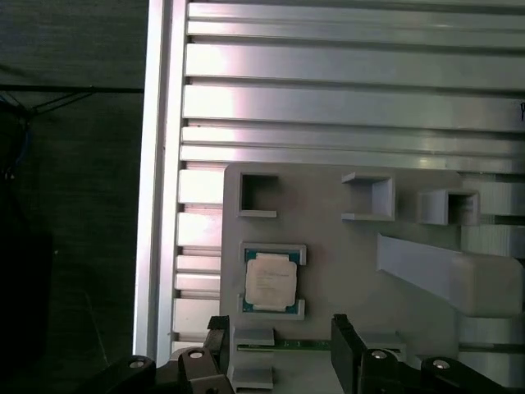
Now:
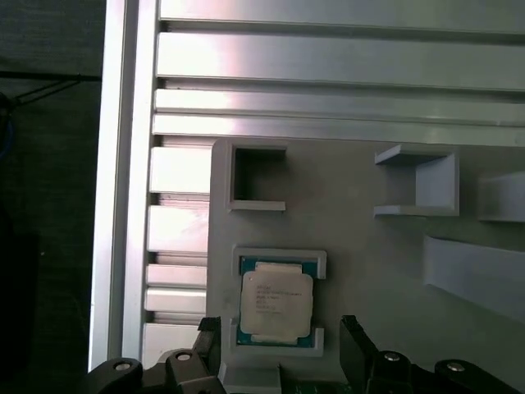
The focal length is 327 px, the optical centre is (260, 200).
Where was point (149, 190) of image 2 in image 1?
[178, 202]
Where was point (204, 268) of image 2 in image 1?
[219, 258]
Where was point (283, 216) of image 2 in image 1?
[275, 220]
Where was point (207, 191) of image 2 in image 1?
[220, 202]
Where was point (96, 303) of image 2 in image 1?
[139, 284]
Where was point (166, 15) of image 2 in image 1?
[190, 72]
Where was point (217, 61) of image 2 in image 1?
[228, 106]
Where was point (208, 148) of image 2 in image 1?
[221, 170]
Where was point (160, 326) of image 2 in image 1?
[186, 300]
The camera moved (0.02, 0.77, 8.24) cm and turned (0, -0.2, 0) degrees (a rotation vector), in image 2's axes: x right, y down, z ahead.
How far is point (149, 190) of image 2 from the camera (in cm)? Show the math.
Same point in image 1: (178, 202)
Lens distortion: small
With the camera's turn undone = (178, 202) rotated by (0, 0.2, 0) degrees = (179, 202)
Shift in x = 179 - 149 = 30 px
Pixels from centre = 179 - 260 = -81 px
Depth = (focal length · move right - pixels from centre · move ahead) / shift = (327 · 0.02 - (-81) · 8.24) / 30 = (6.54 - (-667.44)) / 30 = 673.98 / 30 = 22.5 cm
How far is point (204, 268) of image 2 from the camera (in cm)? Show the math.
Same point in image 1: (219, 258)
Lens distortion: small
With the camera's turn undone = (219, 258) rotated by (0, 0.2, 0) degrees = (220, 258)
Shift in x = 220 - 204 = 16 px
Pixels from centre = 220 - 260 = -40 px
Depth = (focal length · move right - pixels from centre · move ahead) / shift = (327 · 0.02 - (-40) · 8.24) / 16 = (6.54 - (-329.6)) / 16 = 336.14 / 16 = 21.0 cm
